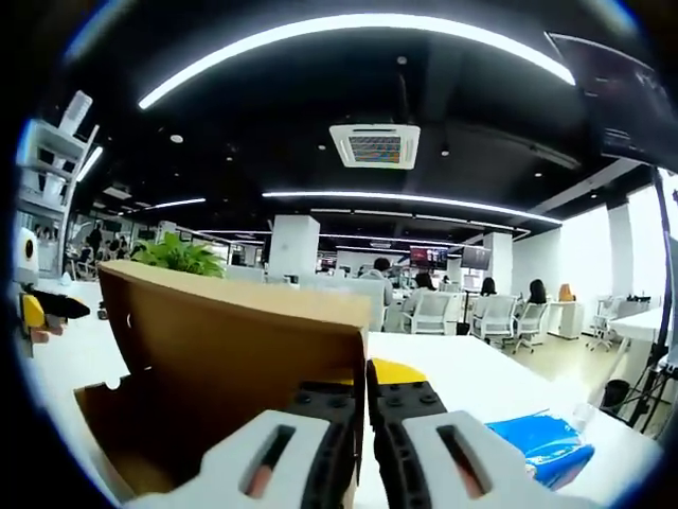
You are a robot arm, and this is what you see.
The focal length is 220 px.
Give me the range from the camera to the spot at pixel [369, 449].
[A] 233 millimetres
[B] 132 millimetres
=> [A] 233 millimetres
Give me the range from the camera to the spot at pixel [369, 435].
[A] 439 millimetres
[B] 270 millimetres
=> [B] 270 millimetres
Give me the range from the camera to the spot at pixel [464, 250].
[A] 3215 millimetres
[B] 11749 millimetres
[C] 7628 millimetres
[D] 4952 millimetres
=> [A] 3215 millimetres
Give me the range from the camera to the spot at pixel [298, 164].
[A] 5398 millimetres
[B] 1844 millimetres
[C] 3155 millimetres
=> [C] 3155 millimetres
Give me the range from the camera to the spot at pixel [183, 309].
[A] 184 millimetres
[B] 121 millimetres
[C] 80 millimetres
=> [B] 121 millimetres
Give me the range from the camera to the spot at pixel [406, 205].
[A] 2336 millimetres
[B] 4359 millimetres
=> [B] 4359 millimetres
